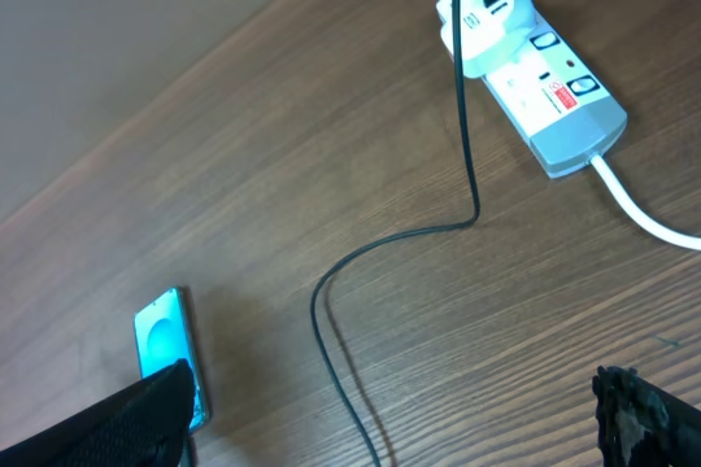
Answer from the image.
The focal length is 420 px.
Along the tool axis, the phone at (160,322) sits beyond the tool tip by 28.0 cm.
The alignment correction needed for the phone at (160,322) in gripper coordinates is 24.6 cm left and 19.2 cm down.
